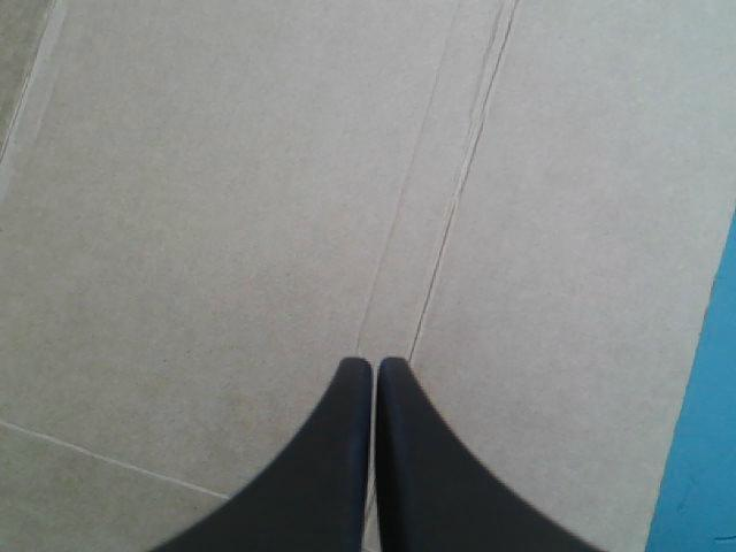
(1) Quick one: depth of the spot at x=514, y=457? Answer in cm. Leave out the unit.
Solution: 21.3
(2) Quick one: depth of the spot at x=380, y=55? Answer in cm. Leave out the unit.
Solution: 23.2
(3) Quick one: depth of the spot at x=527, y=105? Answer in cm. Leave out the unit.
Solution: 22.4
